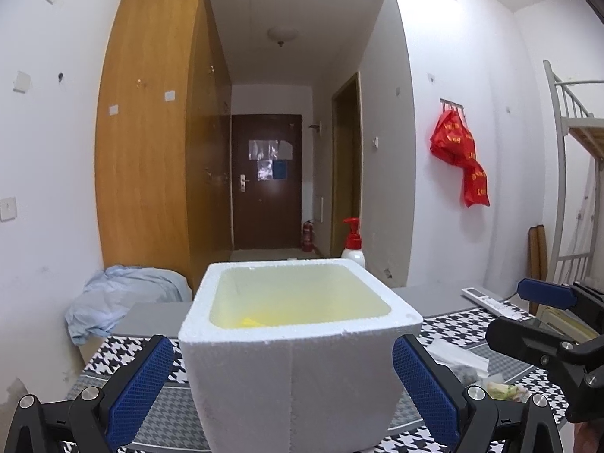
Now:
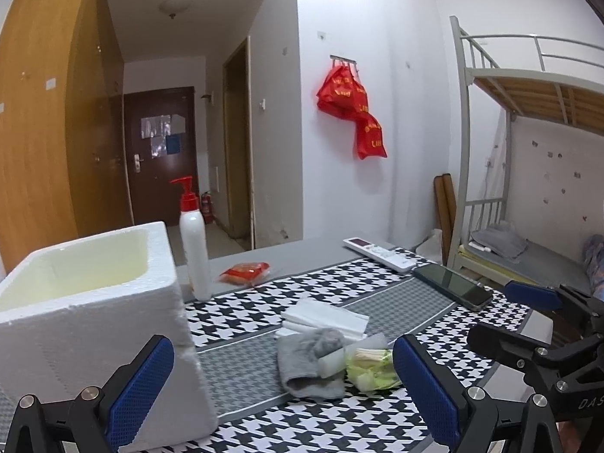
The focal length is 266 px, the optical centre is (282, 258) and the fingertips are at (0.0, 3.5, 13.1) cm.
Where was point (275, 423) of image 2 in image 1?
[424, 438]
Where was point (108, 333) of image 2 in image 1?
[363, 356]
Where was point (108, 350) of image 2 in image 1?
[359, 371]
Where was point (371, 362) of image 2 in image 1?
[499, 394]
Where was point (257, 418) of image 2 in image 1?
[411, 434]
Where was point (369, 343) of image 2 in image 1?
[493, 380]
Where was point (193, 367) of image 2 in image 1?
[399, 386]
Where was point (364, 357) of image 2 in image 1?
[495, 389]
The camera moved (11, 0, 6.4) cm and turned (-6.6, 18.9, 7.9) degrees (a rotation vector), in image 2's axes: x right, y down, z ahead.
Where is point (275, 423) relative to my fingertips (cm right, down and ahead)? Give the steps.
In image 1: (424, 438)
Lens distortion: too large to triangulate
Depth ~ 21.7 cm
Right of the camera ~ -0.7 cm
Down from the camera ~ 15.6 cm
Offset = (right, down, depth) - fingertips = (-0.7, 15.6, 21.7) - (0.0, 3.5, 13.1) = (-0.7, 12.1, 8.6) cm
Would closing now pinch that exact spot? no
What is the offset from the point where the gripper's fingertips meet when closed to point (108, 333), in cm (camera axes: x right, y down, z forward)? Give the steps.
In image 1: (363, 356)
Lens distortion: too large to triangulate
Depth ~ 13.3 cm
Right of the camera ~ -10.6 cm
Down from the camera ~ 4.6 cm
Offset = (right, down, depth) - fingertips = (-10.6, 4.6, 13.3) - (0.0, 3.5, 13.1) = (-10.6, 1.1, 0.2) cm
Would closing now pinch that exact spot? no
